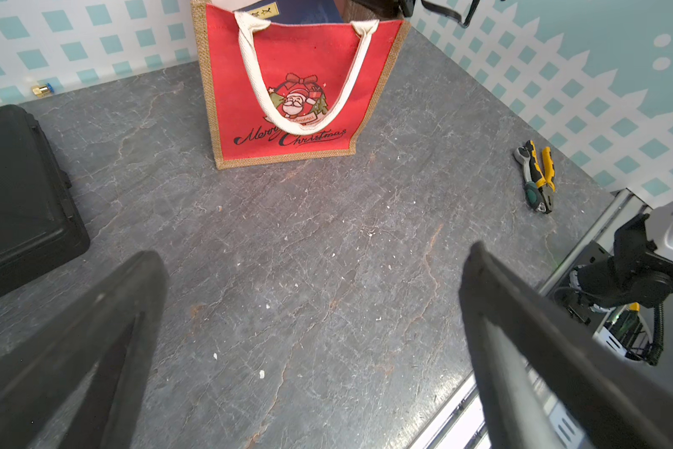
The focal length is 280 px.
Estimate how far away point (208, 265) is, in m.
0.387
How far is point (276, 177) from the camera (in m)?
0.476
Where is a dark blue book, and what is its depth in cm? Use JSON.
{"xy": [305, 4], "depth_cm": 35.0}
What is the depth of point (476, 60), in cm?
70.8
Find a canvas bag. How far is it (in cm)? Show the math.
Location: (265, 62)
Endpoints: (199, 58), (405, 35)
Apparent size = √((405 - 199)² + (58 - 35)²) = 207 px
Physical size ≈ 24.6 cm
Depth = focal length × physical size / apparent size = 280 × 24.6 / 207 = 33.3 cm
